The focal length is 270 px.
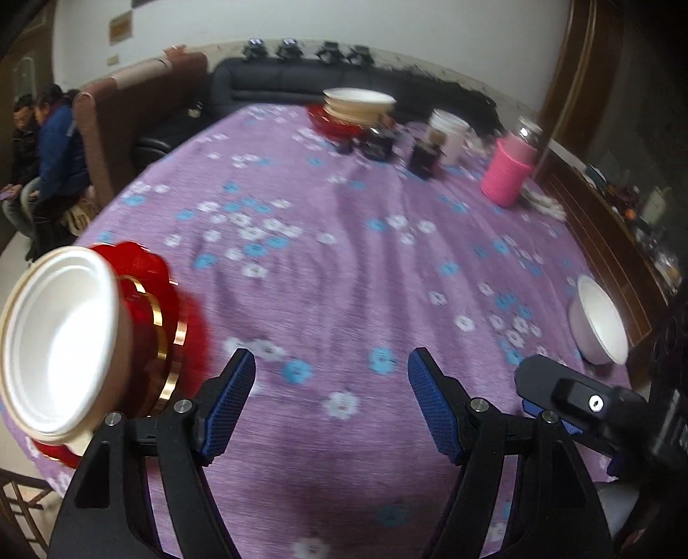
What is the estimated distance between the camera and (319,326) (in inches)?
8.87

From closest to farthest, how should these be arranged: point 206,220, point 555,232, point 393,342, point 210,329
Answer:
point 210,329 < point 393,342 < point 206,220 < point 555,232

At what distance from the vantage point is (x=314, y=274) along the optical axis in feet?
0.854

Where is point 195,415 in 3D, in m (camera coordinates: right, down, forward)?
(-0.042, 0.042, 0.068)

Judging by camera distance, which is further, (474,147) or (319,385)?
(474,147)

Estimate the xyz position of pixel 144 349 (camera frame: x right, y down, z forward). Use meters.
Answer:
(-0.137, 0.050, 0.156)

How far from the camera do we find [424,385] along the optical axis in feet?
0.308

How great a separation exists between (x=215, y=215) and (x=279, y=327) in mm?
175

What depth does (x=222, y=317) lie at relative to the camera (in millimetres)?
210

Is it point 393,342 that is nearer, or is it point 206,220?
point 393,342

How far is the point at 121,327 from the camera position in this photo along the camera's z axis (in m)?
0.117

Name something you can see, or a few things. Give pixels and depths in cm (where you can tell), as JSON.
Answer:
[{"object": "white cup", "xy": [449, 136]}, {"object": "red plate", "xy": [331, 125], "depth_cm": 46.3}, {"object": "sofa", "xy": [280, 86], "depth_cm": 116.7}, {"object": "pink sleeved jar", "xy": [510, 170], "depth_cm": 37.1}, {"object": "purple flowered cloth", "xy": [344, 258], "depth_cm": 27.9}, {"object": "lone white bowl", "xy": [600, 320]}]

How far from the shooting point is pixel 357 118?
1.489 ft

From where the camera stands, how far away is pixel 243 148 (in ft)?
1.395

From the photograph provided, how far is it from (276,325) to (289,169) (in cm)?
27.3

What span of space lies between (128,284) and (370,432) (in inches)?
9.29

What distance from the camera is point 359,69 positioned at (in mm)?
1147

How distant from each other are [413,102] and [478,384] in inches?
59.99
